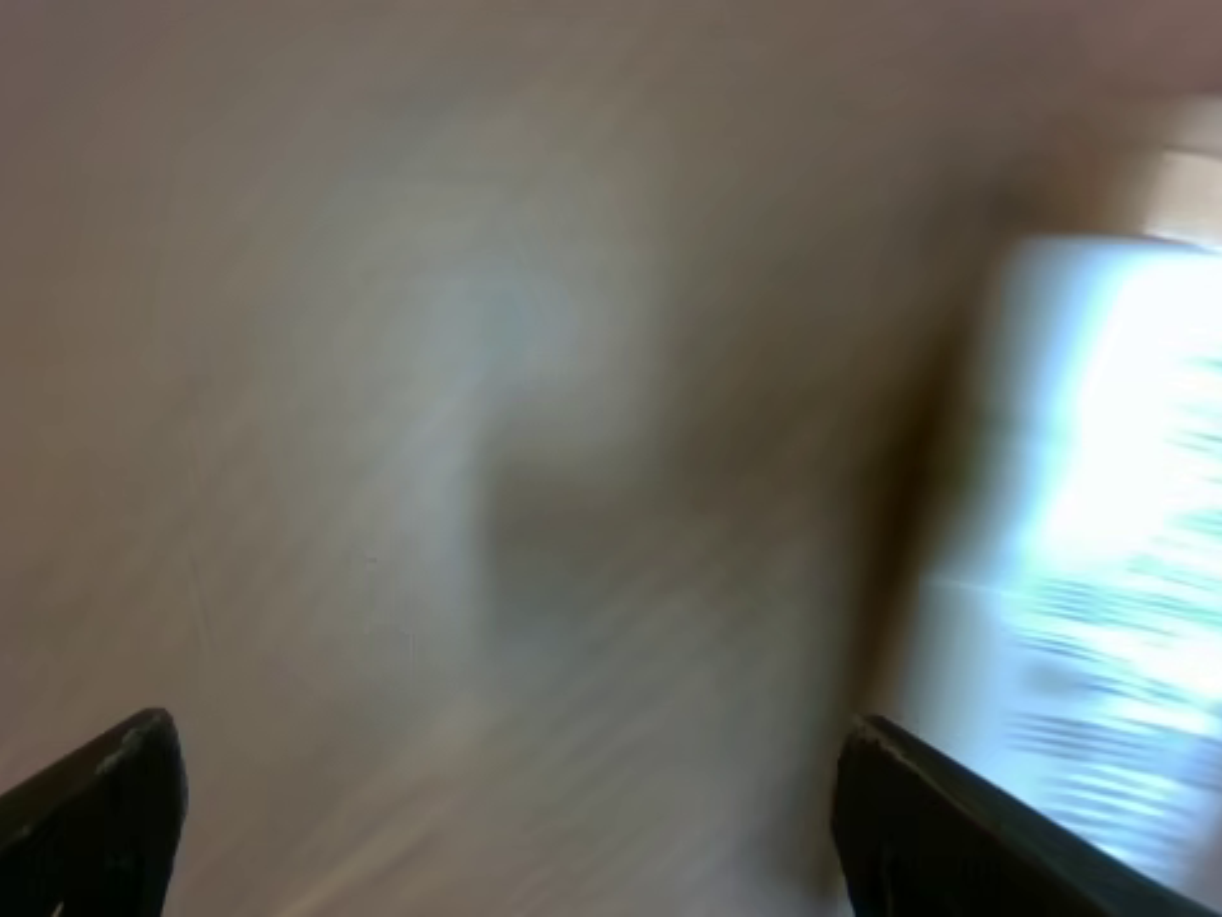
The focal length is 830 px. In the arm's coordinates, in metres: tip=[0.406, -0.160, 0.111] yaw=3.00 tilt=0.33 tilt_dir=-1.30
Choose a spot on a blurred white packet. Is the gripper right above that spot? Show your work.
Blurred white packet: pixel (1123, 533)
Going straight down, the gripper lands at: (568, 536)
Gap right in the picture ≈ 0.110 m
Gap up in the picture ≈ 0.013 m
Picture right, in the arm's axes = (cos(yaw), sin(yaw)) = (cos(3.00), sin(3.00)) = (-0.990, 0.141)
Picture up, in the arm's axes = (-sin(yaw), cos(yaw)) = (-0.141, -0.990)
Move = gap right × picture right + gap up × picture up = 0.110 × (-0.990, 0.141) + 0.013 × (-0.141, -0.990) = (-0.111, 0.003) m
New position = tip + move = (0.406, -0.160) + (-0.111, 0.003) = (0.295, -0.157) m
Length of the move = √((-0.111)² + 0.003²) = 0.111 m
Lined up (within 0.02 m)? 0.111 ≥ 0.02, so no
